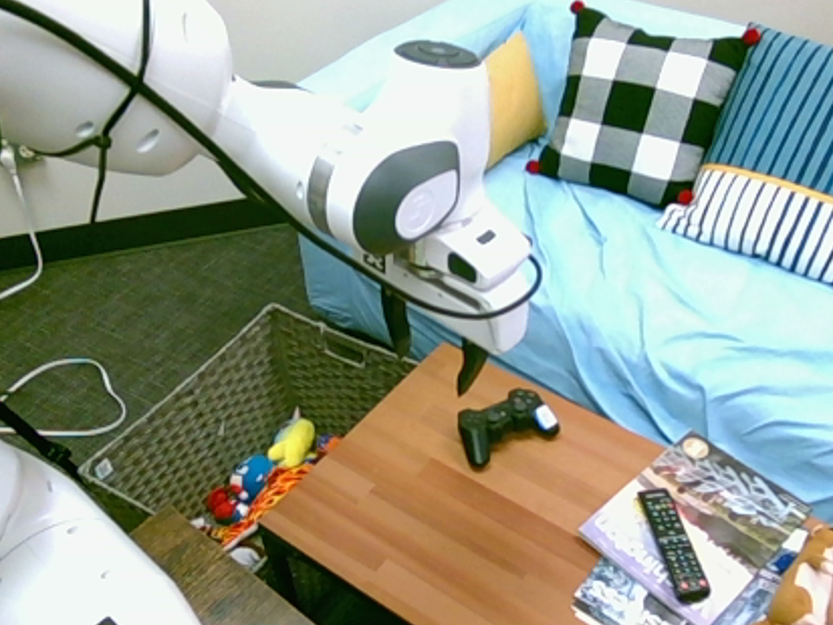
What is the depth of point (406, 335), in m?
0.855
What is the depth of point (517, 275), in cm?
70.3
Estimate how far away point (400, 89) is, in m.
0.582
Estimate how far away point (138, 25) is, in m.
0.353
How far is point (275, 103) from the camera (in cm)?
60.0
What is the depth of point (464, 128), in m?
0.612
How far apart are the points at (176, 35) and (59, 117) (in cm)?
6.5
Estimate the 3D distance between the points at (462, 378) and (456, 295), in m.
0.108
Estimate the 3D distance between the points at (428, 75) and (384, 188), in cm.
9.6
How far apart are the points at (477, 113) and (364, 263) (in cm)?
23.1
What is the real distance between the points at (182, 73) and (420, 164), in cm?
23.3
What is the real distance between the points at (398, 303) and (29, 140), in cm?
47.0
